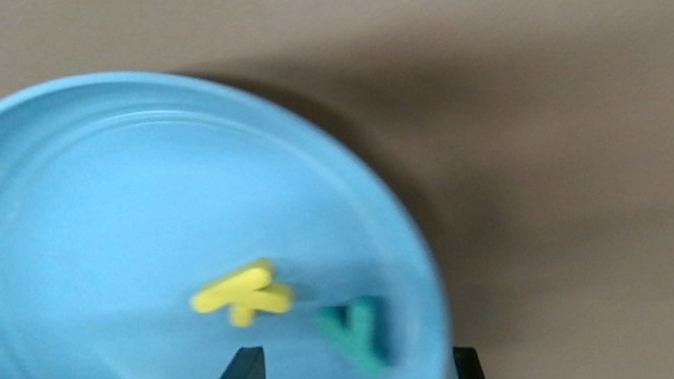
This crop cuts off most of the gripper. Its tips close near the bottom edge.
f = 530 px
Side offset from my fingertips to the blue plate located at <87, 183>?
10.2 cm left
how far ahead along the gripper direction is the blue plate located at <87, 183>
~3.5 cm
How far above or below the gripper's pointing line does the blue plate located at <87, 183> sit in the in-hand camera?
5.6 cm up
